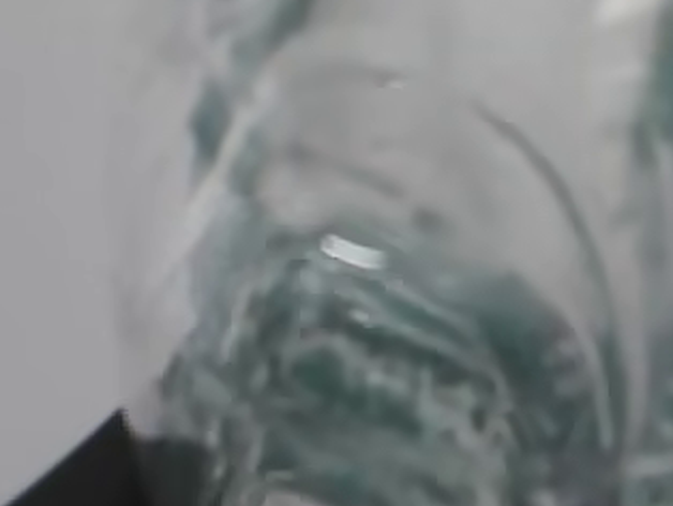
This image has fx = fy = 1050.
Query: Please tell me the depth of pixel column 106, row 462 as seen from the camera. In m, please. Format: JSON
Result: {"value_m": 0.095}
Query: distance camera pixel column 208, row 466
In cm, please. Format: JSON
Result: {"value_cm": 9.5}
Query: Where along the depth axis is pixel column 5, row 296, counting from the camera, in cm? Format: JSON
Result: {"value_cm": 30.9}
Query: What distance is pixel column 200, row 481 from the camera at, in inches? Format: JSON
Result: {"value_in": 3.7}
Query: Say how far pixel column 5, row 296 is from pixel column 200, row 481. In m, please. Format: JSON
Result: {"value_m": 0.230}
